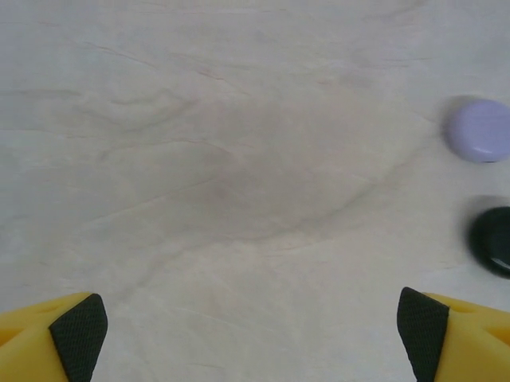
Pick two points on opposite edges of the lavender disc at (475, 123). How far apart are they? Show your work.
Physical size: about 5.0 cm
Endpoints: (475, 98), (475, 162)
Size in the image = 162 - 98 = 64 px
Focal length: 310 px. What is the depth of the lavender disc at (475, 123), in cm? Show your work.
Depth = focal length * physical size / size in the image = 310 * 5.0 / 64 = 24.2 cm
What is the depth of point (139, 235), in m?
0.23
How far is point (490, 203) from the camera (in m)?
0.23
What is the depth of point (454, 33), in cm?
27.3
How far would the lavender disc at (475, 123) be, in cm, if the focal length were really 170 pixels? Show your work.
Depth = focal length * physical size / size in the image = 170 * 5.0 / 64 = 13.3 cm
